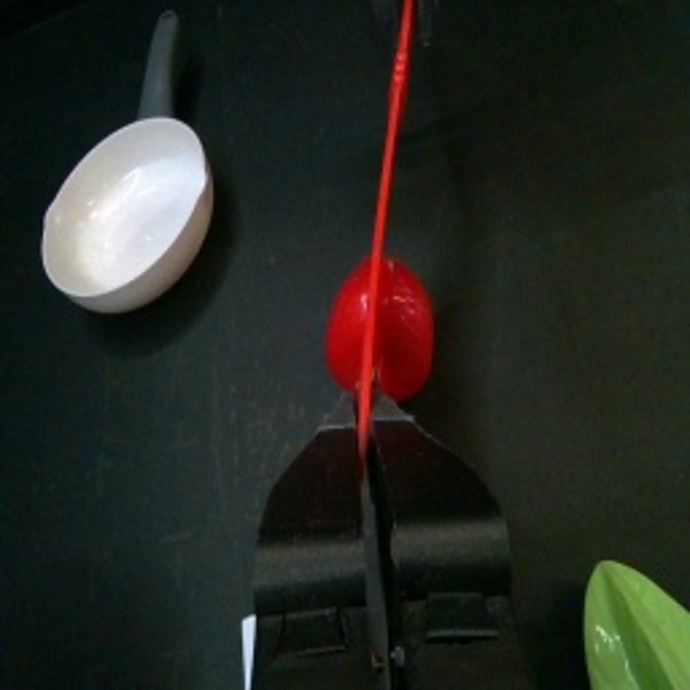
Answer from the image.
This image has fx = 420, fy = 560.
Question: Between the surface at column 281, row 607 and the surface at column 1, row 424, how far is it?
Answer: 10.8 in

Question: Tell me the distance from the camera to the surface at column 483, row 599.
Answer: 2.9 in

Question: Is the surface at column 1, row 424 or the surface at column 448, row 621 the nearer one?
Answer: the surface at column 448, row 621

Question: What's the camera's distance to the surface at column 281, row 607?
Answer: 2.9 in

